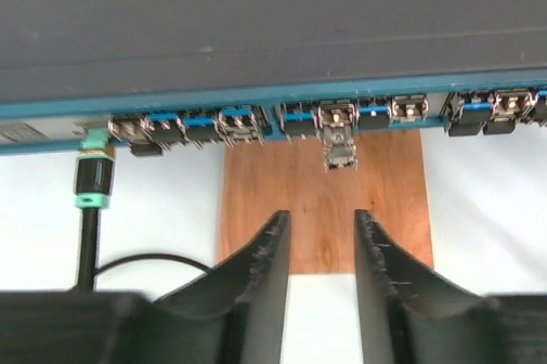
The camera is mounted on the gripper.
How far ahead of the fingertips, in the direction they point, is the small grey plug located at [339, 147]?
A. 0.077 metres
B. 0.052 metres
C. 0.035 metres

C

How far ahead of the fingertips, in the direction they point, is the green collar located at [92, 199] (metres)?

0.017 metres

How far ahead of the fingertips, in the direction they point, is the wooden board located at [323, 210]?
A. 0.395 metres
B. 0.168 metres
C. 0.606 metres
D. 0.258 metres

B

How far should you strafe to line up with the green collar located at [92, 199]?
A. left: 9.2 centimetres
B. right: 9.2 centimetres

A

